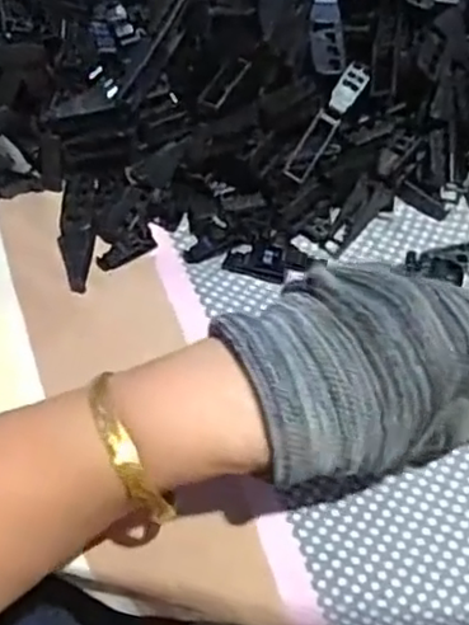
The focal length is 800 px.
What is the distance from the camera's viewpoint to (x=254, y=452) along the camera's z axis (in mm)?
264

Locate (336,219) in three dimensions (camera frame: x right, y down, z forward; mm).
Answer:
(50, -46, 388)

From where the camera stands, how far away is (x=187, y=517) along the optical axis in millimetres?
326

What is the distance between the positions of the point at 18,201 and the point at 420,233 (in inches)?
8.11

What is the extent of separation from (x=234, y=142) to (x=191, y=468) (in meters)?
0.181

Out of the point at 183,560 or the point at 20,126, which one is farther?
the point at 20,126

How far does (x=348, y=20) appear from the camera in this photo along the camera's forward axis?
391mm

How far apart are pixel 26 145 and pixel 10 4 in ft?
0.248

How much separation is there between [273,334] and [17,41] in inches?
9.51

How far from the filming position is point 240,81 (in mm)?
382

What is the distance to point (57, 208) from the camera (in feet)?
1.330

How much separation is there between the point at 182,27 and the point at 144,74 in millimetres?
30

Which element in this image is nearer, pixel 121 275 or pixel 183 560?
pixel 183 560

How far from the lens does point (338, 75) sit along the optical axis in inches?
14.97

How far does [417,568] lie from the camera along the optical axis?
0.312 metres

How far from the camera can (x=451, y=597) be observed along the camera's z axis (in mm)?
309

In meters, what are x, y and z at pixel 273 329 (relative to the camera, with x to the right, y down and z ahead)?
(0.013, 0.006, 0.274)

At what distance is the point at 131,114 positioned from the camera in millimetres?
399

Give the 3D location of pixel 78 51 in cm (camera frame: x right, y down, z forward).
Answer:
(-8.1, -13.6, 41.3)

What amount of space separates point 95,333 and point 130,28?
0.166 meters

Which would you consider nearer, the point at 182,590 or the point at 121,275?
the point at 182,590
